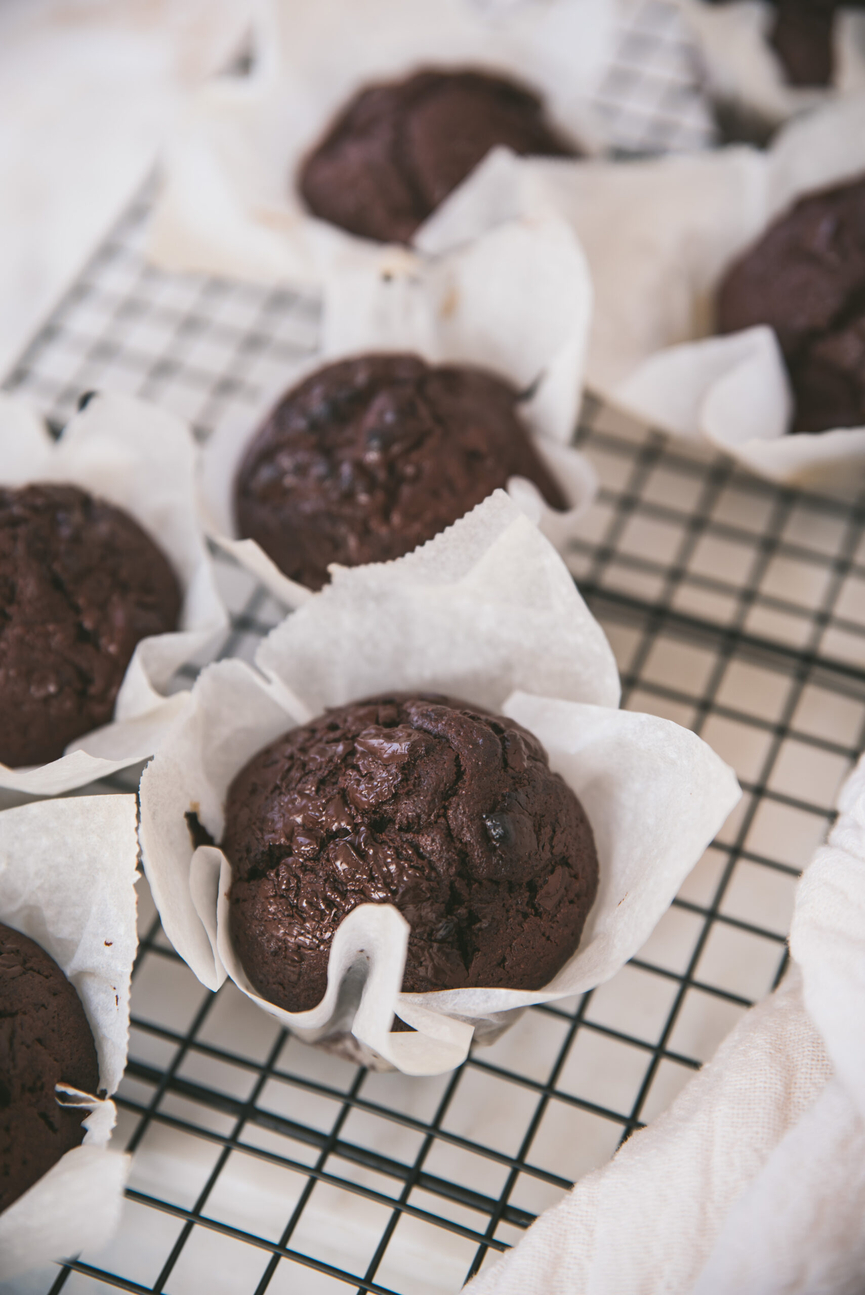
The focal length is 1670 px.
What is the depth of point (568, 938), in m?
0.30
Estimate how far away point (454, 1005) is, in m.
0.29
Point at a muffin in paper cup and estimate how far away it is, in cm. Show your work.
Position in the image: (487, 662)
Edge pixels: (161, 916), (617, 683)
Size in pixels = √((617 - 161)² + (916 - 683)²) = 512 px
True size ≈ 9.6 cm
Distance from the camera = focal length × true size / size in pixels = 1670 × 9.6 / 512 = 31.3 cm
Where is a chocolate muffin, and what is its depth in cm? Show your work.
Position in the image: (407, 849)
Edge pixels: (223, 843), (593, 851)
Size in pixels = √((593 - 223)² + (851 - 843)²) = 370 px
True size ≈ 6.7 cm
Distance from the camera = focal length × true size / size in pixels = 1670 × 6.7 / 370 = 30.2 cm
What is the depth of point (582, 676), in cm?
32.3
